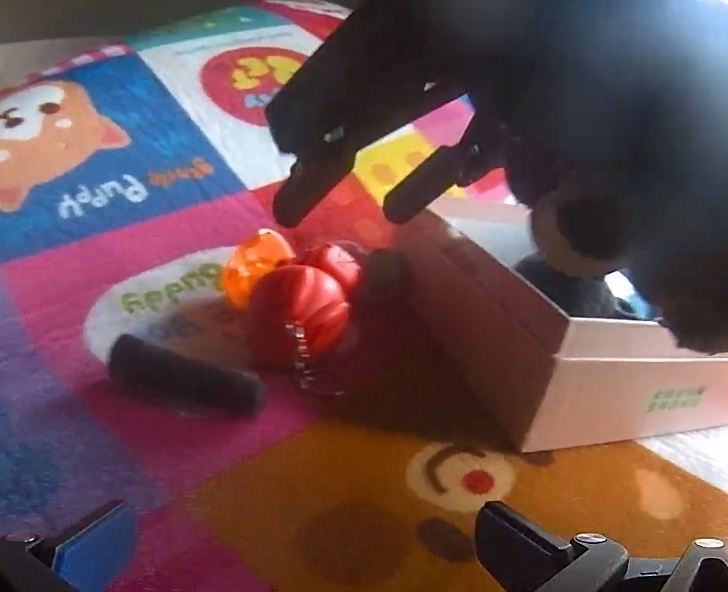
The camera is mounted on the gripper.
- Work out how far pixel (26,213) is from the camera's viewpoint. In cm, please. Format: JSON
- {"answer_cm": 30.0}
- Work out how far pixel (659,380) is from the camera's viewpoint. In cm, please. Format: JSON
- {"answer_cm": 24.8}
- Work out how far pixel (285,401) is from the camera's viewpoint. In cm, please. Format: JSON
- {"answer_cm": 25.2}
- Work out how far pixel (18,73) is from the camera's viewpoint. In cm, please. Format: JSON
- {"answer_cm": 87.9}
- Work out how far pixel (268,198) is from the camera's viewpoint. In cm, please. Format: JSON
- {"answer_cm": 41.2}
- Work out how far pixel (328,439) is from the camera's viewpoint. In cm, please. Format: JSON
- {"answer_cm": 23.0}
